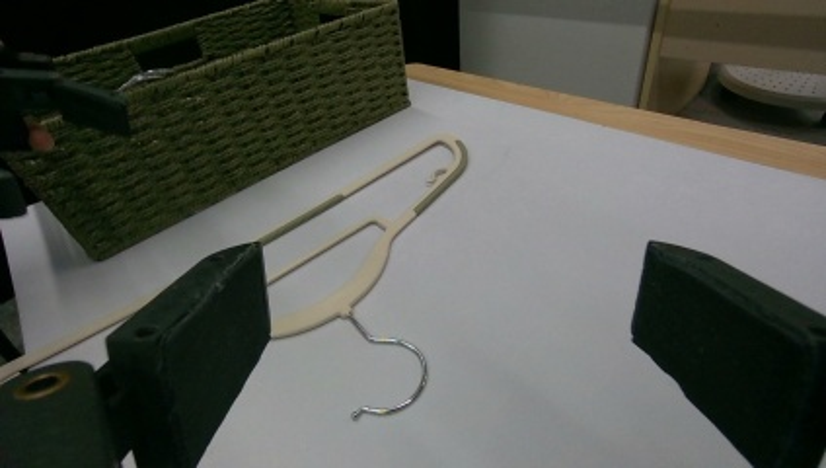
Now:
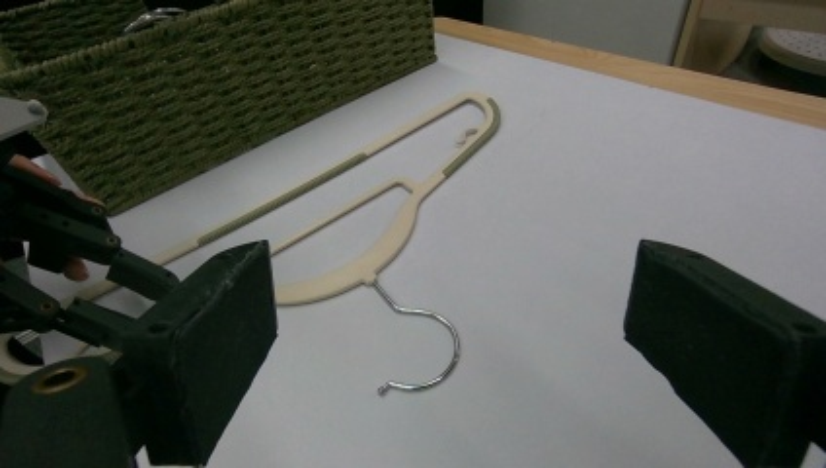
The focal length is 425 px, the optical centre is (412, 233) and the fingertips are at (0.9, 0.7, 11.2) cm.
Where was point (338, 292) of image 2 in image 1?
[315, 325]
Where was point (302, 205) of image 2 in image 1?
[284, 244]
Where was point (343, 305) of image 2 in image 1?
[320, 337]
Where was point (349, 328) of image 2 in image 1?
[325, 359]
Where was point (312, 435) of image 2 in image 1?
[288, 460]
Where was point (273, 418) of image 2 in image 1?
[250, 446]
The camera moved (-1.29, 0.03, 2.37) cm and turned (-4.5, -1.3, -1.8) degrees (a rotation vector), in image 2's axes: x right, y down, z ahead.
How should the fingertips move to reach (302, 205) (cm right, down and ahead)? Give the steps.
In image 1: (284, 244)
Lens distortion: small
Without the rotation = (284, 244) rotated by (4.5, 1.3, 1.8) degrees = (295, 207)
Parallax in x = 295 - 302 = -7 px, too small to triangulate
Estimated depth ≈ 32.9 cm
Right of the camera = (x - centre x) · depth / focal length = (302 - 412) · 32.9 / 425 = -8.5 cm
Down from the camera = (y - centre y) · depth / focal length = (205 - 233) · 32.9 / 425 = -2.2 cm
Offset = (right, down, depth) - fingertips = (-8.5, -2.2, 32.9) - (0.9, 0.7, 11.2) = (-9.4, -2.9, 21.7) cm
Is that point where the fingertips would close? no
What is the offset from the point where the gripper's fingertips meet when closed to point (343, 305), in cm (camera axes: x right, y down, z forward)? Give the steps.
In image 1: (320, 337)
Lens distortion: small, but the shift is too small to rely on once the turn is undone
Estimated depth ≈ 25.2 cm
Right of the camera = (x - centre x) · depth / focal length = (343 - 412) · 25.2 / 425 = -4.1 cm
Down from the camera = (y - centre y) · depth / focal length = (305 - 233) · 25.2 / 425 = 4.3 cm
Offset = (right, down, depth) - fingertips = (-4.1, 4.3, 25.2) - (0.9, 0.7, 11.2) = (-5.0, 3.6, 14.0) cm
Is that point where the fingertips would close? no
